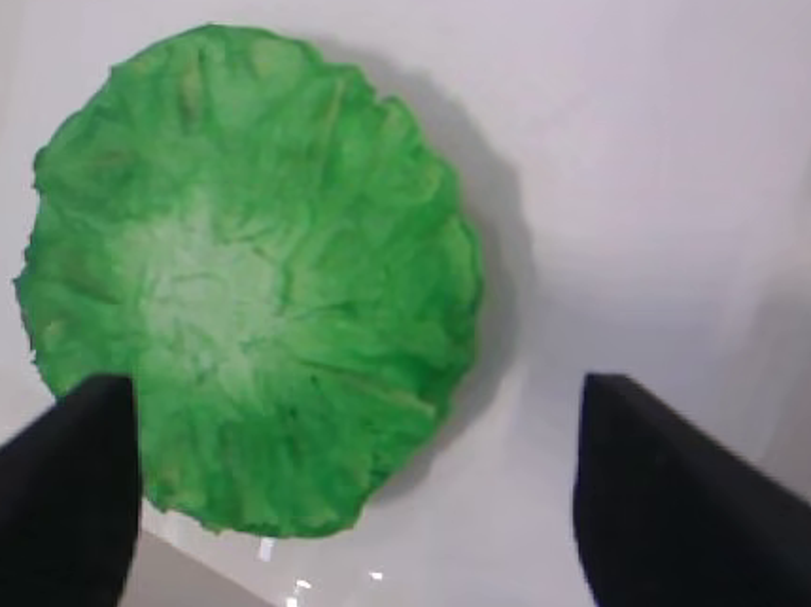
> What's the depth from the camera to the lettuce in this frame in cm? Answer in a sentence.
The depth at the lettuce is 20.3 cm.
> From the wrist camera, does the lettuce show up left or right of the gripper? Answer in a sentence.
With respect to the fingers, the lettuce is located on the left.
